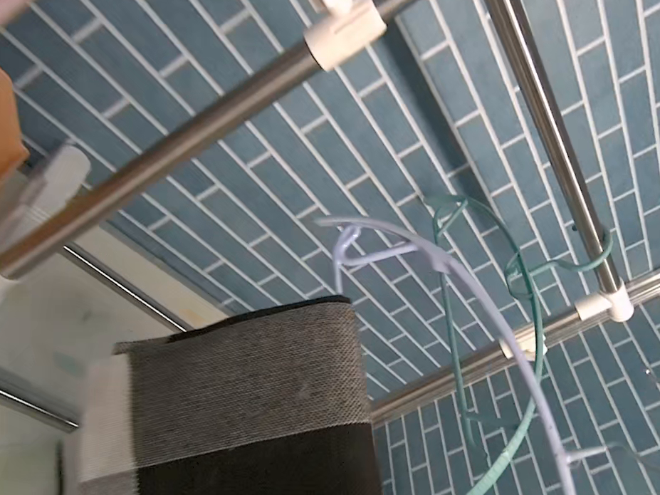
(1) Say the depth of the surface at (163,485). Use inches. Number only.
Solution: 12.9
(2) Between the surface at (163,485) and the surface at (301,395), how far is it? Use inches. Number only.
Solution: 3.8
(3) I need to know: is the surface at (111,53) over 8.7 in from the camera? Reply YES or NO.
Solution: YES
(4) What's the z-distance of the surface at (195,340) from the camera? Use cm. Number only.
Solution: 36.0
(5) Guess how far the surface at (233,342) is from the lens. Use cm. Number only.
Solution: 35.0
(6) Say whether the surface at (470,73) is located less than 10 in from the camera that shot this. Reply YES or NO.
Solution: NO
